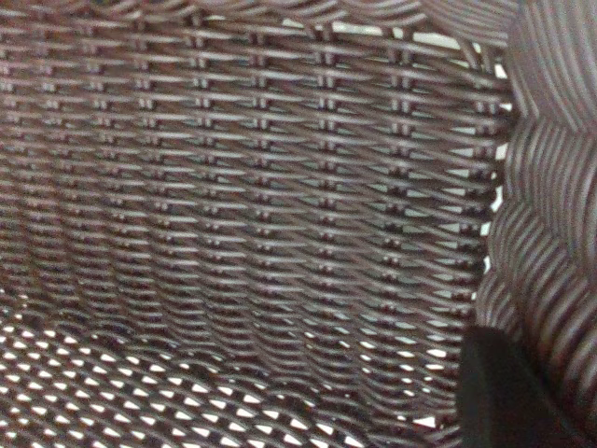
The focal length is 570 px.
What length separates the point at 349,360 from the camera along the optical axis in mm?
197

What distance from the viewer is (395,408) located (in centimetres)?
19.0

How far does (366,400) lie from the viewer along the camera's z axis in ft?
0.639

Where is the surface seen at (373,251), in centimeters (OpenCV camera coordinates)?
(2.7, 0.8, 18.8)

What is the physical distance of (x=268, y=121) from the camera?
0.618 ft

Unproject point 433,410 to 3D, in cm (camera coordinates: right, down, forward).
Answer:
(4.5, 5.9, 18.6)

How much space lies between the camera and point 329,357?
200 mm

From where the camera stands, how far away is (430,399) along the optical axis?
186mm

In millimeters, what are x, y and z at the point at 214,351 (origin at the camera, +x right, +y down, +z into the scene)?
(-31, 47, 220)

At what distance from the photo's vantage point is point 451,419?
185mm

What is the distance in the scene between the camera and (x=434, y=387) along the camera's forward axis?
0.607ft

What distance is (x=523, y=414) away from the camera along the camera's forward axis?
91 millimetres
